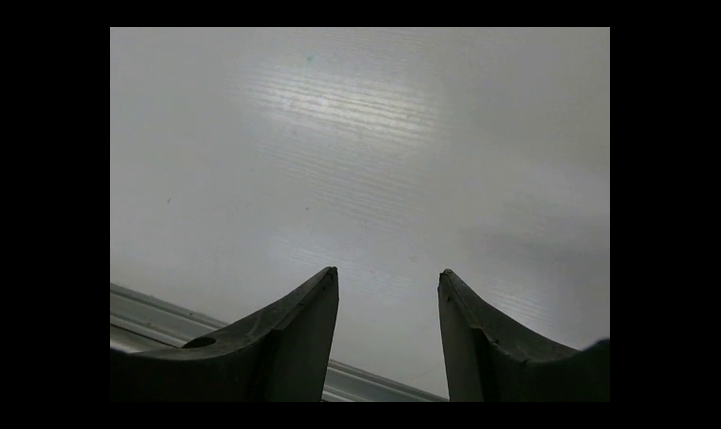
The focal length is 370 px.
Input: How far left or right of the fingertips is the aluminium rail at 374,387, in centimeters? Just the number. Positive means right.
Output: -1.9
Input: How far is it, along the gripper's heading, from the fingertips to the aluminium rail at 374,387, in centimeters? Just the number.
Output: 2.6
